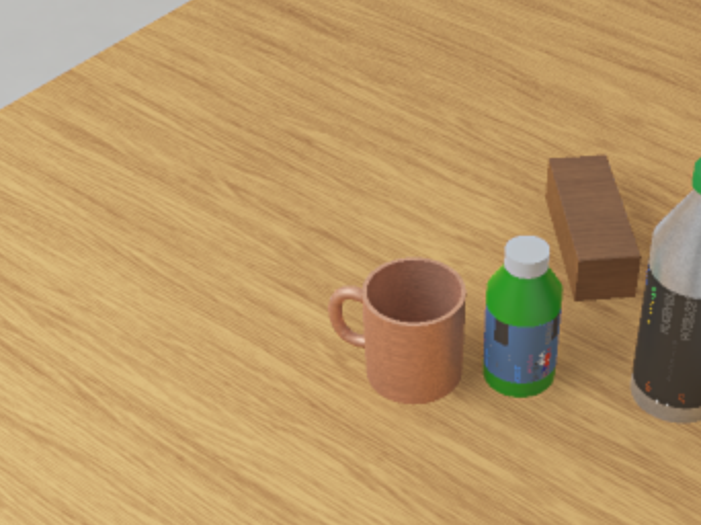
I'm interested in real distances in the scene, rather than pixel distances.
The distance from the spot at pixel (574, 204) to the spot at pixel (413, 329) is 8.8 inches.
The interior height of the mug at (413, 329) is 2.8 inches.
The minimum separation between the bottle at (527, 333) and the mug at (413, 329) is 0.6 inches.
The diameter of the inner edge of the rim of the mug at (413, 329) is 2.6 inches.
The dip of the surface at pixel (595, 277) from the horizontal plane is 90°.
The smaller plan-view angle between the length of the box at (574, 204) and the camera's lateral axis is 86°.
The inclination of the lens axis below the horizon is 40°.
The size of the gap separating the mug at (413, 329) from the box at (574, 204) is 4.3 inches.
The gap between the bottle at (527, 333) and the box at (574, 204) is 2.5 inches.
